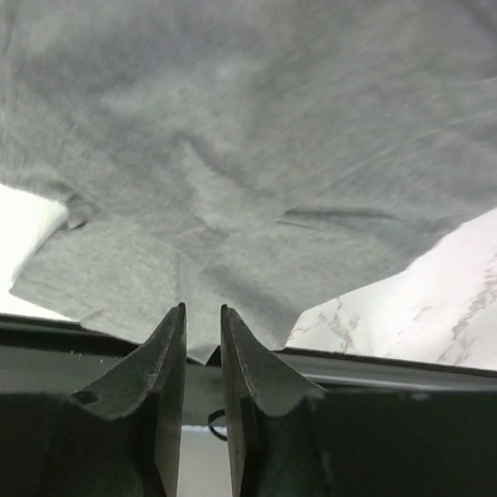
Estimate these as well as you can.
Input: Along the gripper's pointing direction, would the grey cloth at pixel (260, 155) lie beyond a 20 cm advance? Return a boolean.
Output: False
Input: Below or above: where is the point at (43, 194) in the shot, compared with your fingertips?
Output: Above
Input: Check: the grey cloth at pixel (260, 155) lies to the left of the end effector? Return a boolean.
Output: False
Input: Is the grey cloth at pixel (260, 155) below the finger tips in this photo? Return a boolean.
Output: False
